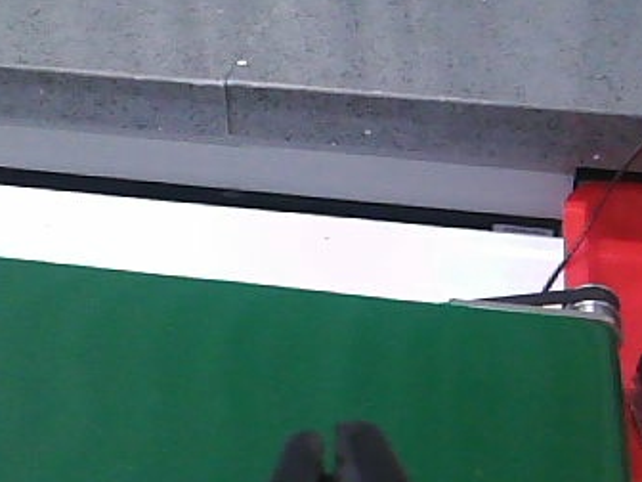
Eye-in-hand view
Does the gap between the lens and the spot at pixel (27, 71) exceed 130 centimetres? no
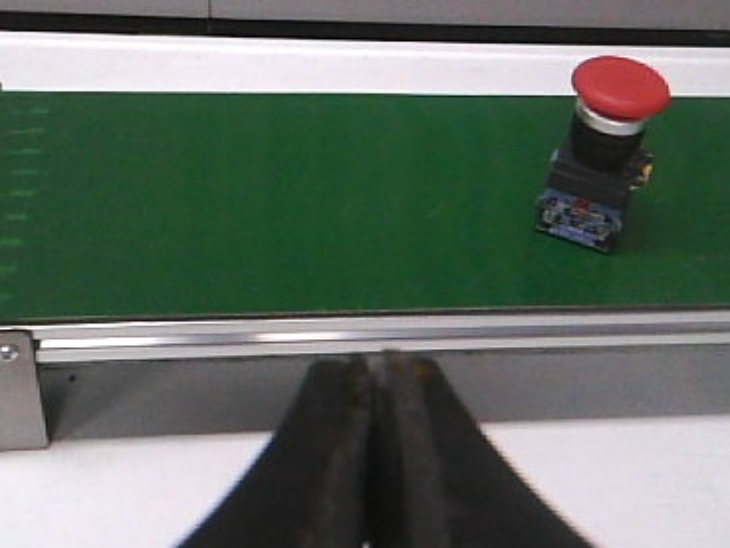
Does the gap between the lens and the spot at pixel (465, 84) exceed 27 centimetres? yes
